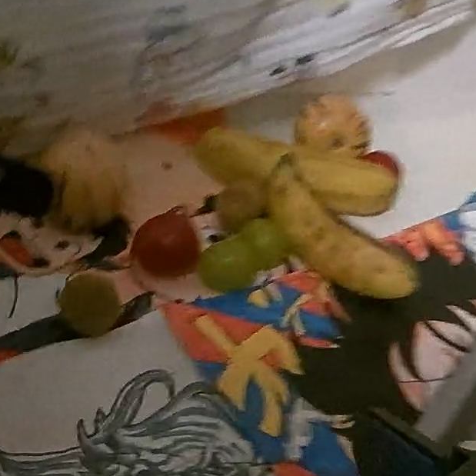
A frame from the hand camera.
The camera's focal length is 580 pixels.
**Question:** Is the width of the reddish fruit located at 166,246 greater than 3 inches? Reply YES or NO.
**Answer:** NO

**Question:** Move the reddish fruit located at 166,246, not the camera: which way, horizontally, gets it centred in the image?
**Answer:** right

